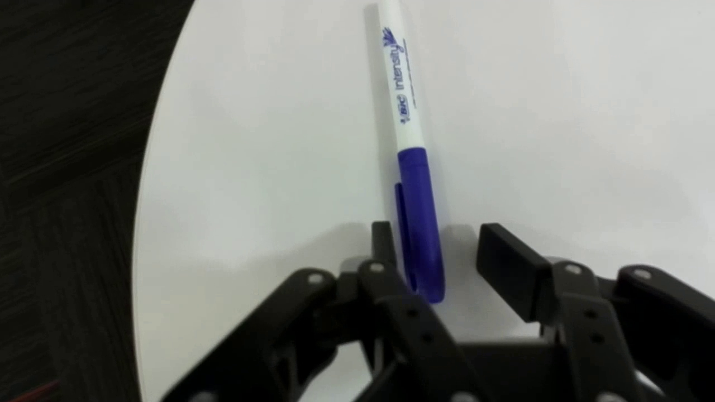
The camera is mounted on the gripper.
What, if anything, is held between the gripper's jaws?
Nothing is gripped; the jaws are open.
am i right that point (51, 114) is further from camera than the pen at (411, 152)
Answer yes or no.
Yes.
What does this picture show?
A white and blue-purple BIC Intensity marker lies on a white table with a rounded edge, near the open jaws of a black gripper.
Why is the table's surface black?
It isn't; the table's surface is white.
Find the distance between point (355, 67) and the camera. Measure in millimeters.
193 mm.
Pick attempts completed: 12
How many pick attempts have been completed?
12 pick attempts
